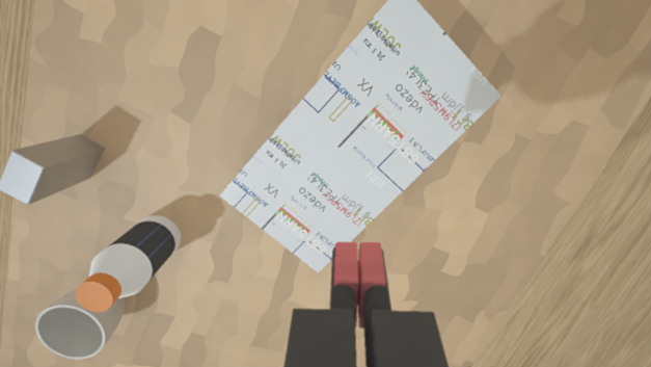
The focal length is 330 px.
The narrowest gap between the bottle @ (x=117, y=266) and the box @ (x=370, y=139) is 0.09 m.
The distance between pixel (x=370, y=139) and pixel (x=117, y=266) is 0.25 m.
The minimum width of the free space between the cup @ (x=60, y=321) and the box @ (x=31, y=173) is 0.12 m.
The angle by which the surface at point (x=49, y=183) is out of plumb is 0 degrees.
